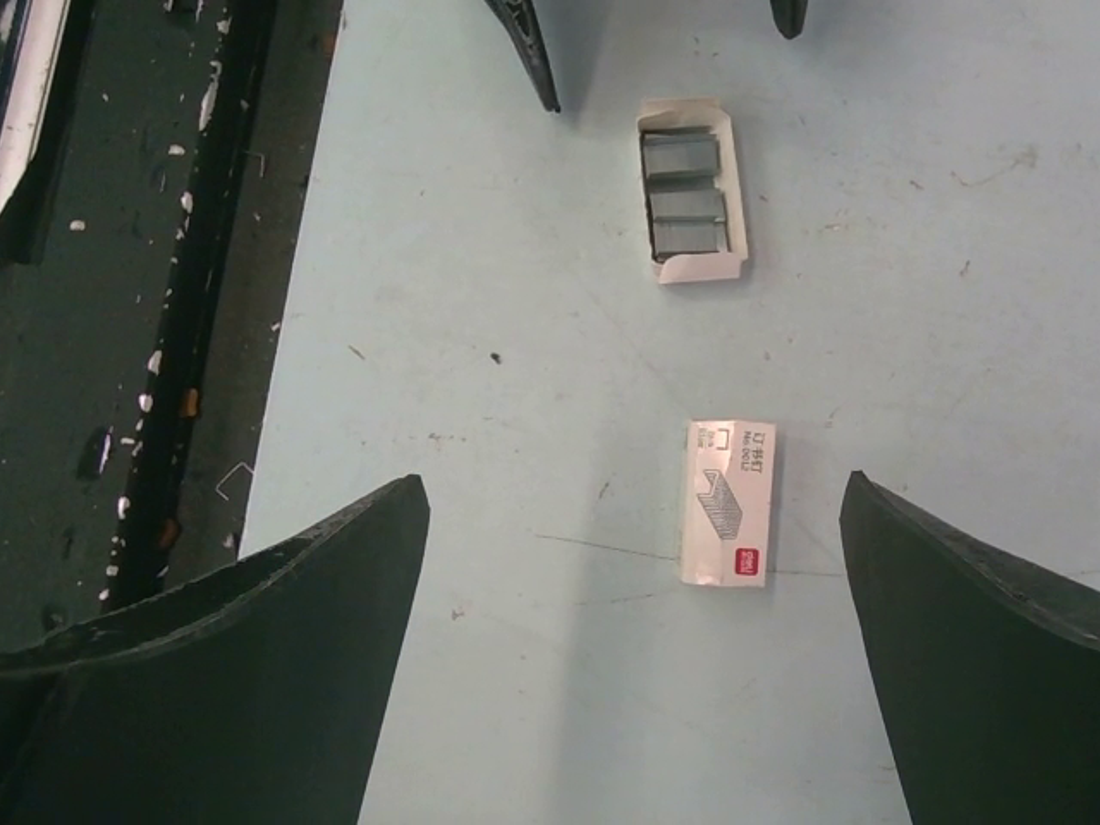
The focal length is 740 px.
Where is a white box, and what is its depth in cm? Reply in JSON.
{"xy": [731, 446], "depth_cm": 24.2}
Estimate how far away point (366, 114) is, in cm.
25.5
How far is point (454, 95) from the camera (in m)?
0.261
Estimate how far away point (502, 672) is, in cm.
24.5
